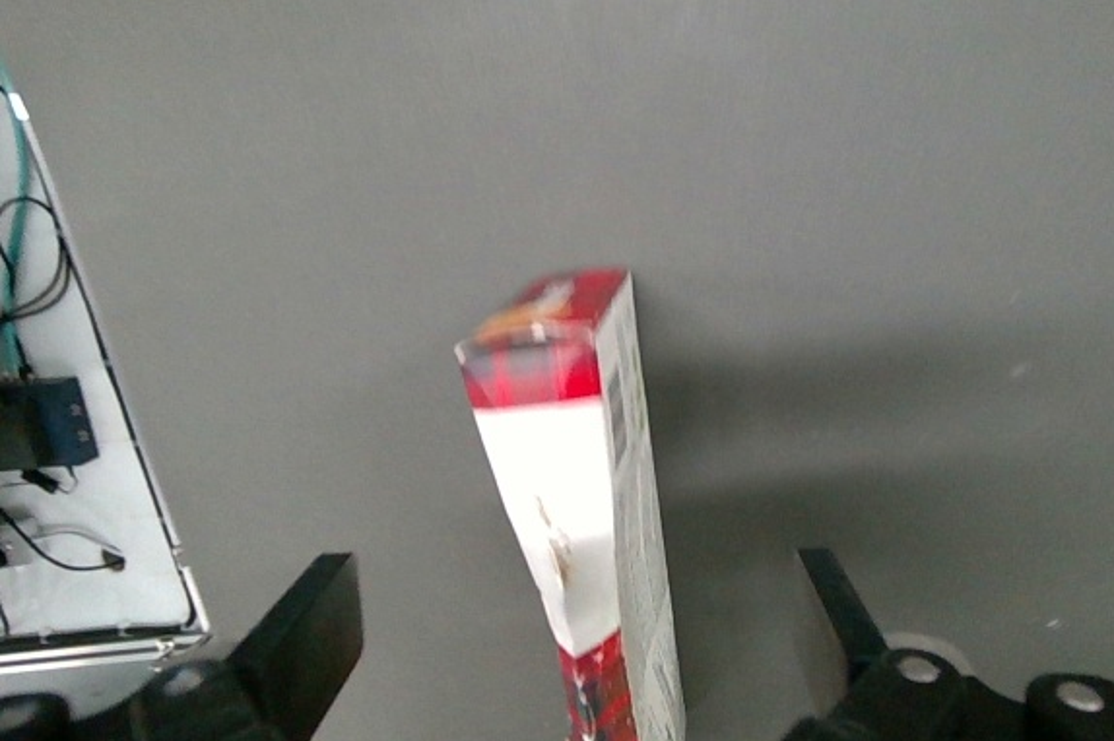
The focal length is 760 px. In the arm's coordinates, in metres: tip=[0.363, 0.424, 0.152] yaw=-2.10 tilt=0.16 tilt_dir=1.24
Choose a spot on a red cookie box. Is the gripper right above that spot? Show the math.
Red cookie box: pixel (583, 503)
Going straight down, the gripper lands at: (612, 463)
Error right in the image ≈ -0.007 m
Error up in the image ≈ -0.009 m
Image right, in the arm's axes = (cos(yaw), sin(yaw)) = (cos(-2.10), sin(-2.10)) = (-0.505, -0.863)
Image up, in the arm's axes = (-sin(yaw), cos(yaw)) = (0.863, -0.505)
Move = error right * image right + error up * image up = -0.007 * (-0.505, -0.863) + (-0.009) * (0.863, -0.505) = (-0.004, 0.011) m
Target = tip + move = (0.363, 0.424) + (-0.004, 0.011) = (0.359, 0.435) m
Length of the move = sqrt((-0.004)^2 + 0.011^2) = 0.012 m
Lined up (within 0.02 m)? 0.012 < 0.02, so yes
